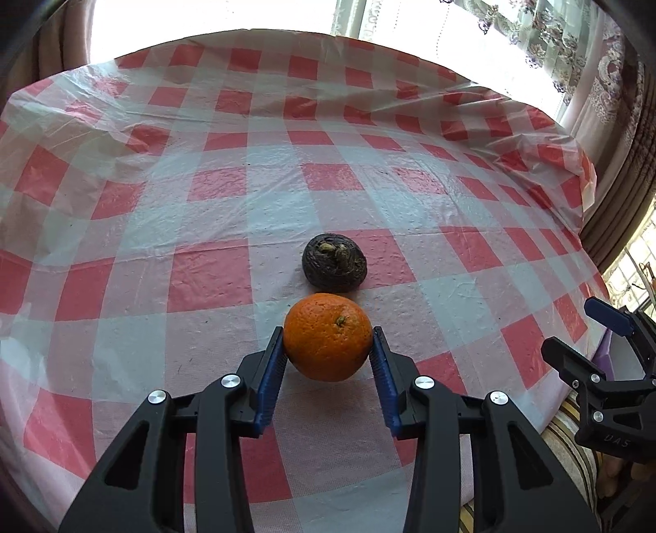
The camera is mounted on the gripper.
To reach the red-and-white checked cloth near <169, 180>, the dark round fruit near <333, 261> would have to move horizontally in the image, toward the left.
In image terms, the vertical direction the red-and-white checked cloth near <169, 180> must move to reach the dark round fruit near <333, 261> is down.
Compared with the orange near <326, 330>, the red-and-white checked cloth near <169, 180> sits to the left in the photo.
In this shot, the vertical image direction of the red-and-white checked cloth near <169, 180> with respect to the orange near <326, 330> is up.
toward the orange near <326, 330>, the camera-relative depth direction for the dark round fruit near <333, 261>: closer
